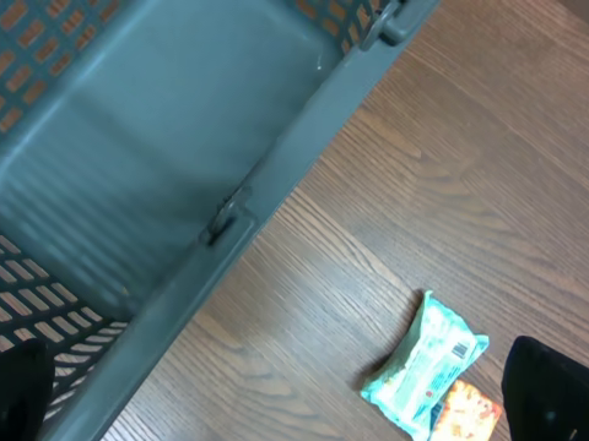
the depth at the spot at (152, 17)?

about 16.3 inches

How far from the camera would you say the spot at (280, 107) is?

about 16.4 inches

Which is further into the scene, the spot at (379, 67) or the spot at (410, 317)?

the spot at (410, 317)

Compute the depth of the spot at (59, 217) in camera coordinates.

about 15.0 inches

